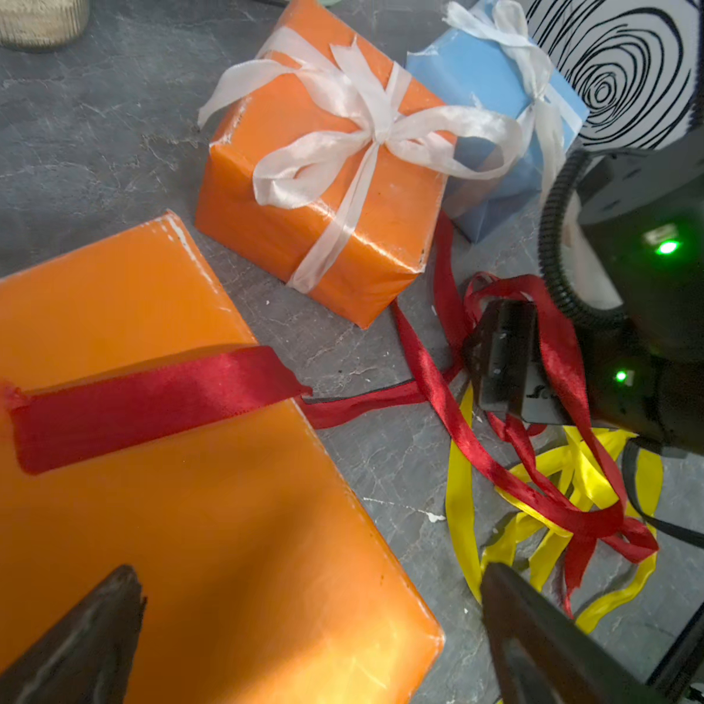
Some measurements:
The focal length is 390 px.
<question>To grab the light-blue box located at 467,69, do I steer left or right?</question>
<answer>right</answer>
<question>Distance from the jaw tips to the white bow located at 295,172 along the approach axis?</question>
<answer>~0.157 m</answer>
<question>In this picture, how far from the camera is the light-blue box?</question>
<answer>~0.289 m</answer>
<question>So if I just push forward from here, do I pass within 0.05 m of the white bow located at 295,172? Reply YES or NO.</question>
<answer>NO</answer>
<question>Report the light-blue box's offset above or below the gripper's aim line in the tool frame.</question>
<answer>up 0.134 m</answer>
